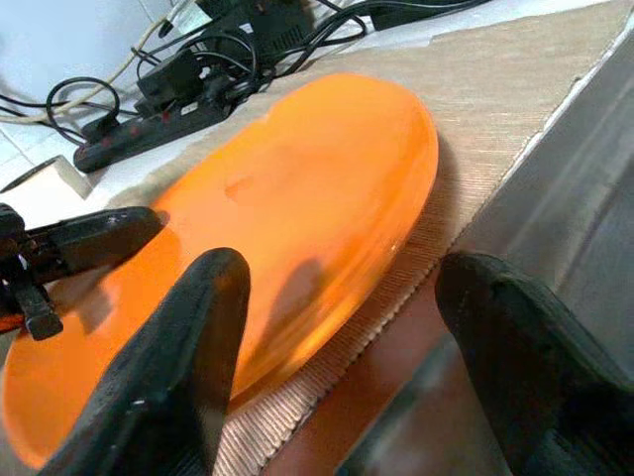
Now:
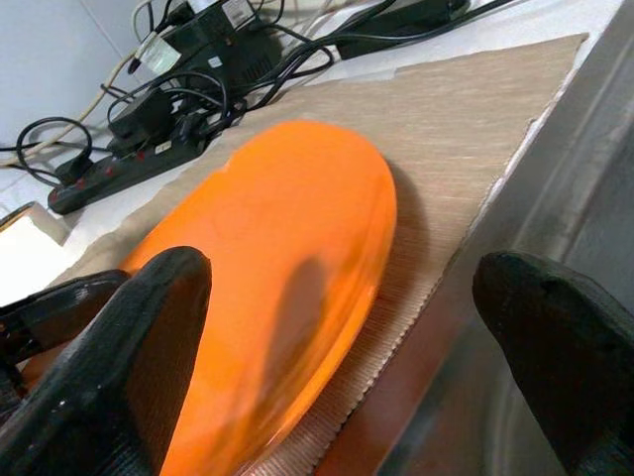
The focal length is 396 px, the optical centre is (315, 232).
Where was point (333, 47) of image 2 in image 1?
[367, 18]
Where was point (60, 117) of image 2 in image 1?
[90, 77]
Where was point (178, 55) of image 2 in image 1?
[210, 19]
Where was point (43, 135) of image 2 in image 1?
[72, 94]
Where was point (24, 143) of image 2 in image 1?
[53, 101]
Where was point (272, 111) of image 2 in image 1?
[301, 78]
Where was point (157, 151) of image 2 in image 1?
[183, 112]
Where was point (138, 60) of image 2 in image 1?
[169, 24]
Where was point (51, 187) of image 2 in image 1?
[77, 146]
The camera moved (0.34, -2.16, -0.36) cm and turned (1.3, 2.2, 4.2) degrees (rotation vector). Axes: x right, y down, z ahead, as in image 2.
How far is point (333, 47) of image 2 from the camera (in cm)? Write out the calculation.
Match in image 1: (367, 18)
Lens distortion: small
Without the rotation = (367, 18) rotated by (-1.3, -2.2, -4.2) degrees = (336, 28)
Parallax in y = 28 − 47 = -19 px
Pixels from centre = 28 − 232 = -204 px
Depth = (focal length × move down − pixels from centre × move ahead) ÷ parallax = (396 × (-2.16) − (-204) × (-0.36)) ÷ (-19) = (-855.36 − 73.44) ÷ (-19) = -928.8 ÷ (-19) = 48.9 cm
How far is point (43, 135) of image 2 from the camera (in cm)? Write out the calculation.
Match in image 1: (72, 94)
Lens distortion: small
Without the rotation = (72, 94) rotated by (-1.3, -2.2, -4.2) degrees = (43, 120)
Parallax in y = 120 − 135 = -15 px
Pixels from centre = 120 − 232 = -112 px
Depth = (focal length × move down − pixels from centre × move ahead) ÷ parallax = (396 × (-2.16) − (-112) × (-0.36)) ÷ (-15) = (-855.36 − 40.32) ÷ (-15) = -895.68 ÷ (-15) = 59.7 cm
